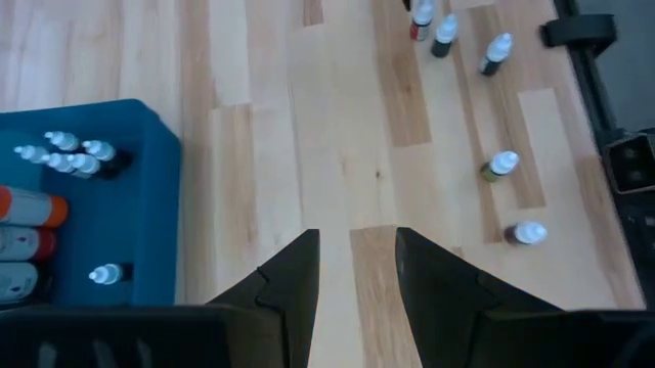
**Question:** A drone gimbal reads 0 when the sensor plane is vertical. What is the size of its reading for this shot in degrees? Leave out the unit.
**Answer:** 75

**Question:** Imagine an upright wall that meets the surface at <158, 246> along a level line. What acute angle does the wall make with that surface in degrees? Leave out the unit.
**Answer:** 4

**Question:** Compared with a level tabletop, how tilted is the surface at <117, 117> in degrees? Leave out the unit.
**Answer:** 80

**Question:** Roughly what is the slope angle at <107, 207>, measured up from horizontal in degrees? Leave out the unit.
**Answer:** 1

